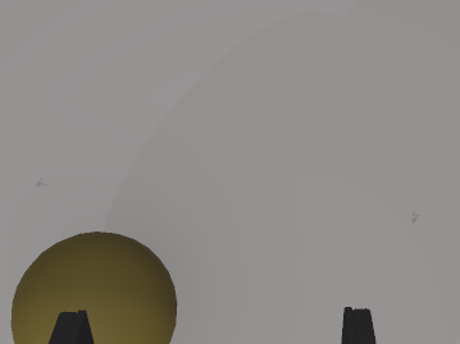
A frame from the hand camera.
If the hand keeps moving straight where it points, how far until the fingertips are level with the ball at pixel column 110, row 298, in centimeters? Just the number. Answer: 2.4
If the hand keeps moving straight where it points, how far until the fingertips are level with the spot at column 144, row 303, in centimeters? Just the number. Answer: 2.6
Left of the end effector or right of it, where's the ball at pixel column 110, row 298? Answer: left
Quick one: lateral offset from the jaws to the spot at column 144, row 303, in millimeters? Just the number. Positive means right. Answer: -20
